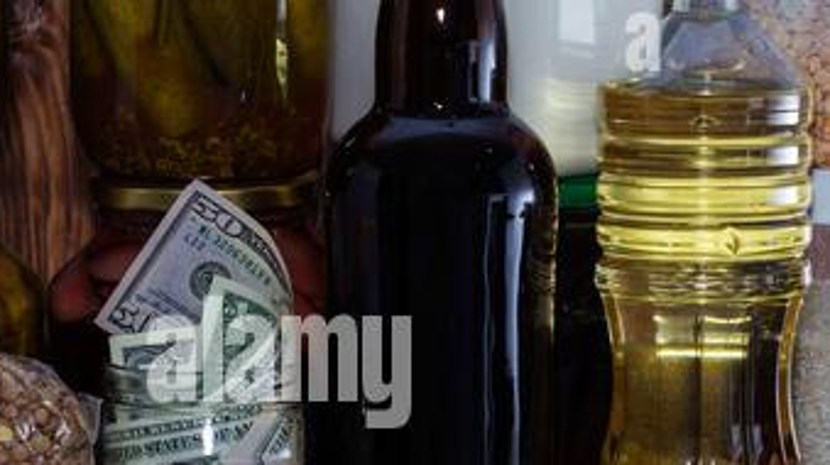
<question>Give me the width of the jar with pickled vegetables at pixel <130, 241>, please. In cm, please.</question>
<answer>roughly 11.1 cm</answer>
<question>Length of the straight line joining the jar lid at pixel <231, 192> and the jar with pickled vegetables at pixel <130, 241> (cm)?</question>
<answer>roughly 4.5 cm</answer>
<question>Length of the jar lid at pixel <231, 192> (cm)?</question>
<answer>roughly 8.6 cm</answer>
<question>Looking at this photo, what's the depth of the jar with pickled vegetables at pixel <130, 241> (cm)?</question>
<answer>roughly 122.9 cm</answer>
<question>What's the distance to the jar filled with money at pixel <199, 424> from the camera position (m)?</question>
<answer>roughly 1.200 m</answer>
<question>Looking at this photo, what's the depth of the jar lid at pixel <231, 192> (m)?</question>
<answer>roughly 1.220 m</answer>
